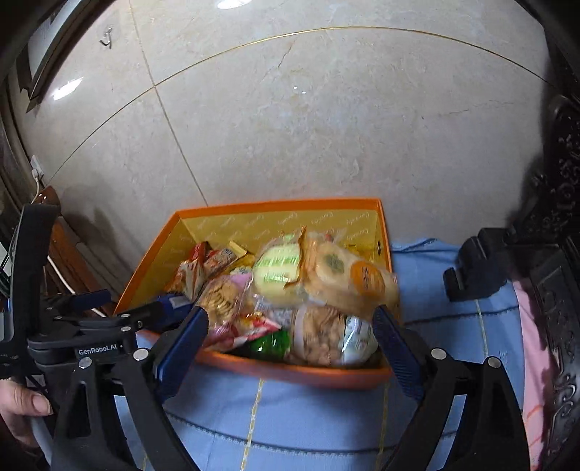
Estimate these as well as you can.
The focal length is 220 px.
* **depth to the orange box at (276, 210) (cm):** 32
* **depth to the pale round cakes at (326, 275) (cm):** 16
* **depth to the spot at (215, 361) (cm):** 20
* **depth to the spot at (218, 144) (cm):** 25
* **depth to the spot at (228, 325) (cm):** 23
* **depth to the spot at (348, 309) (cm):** 17
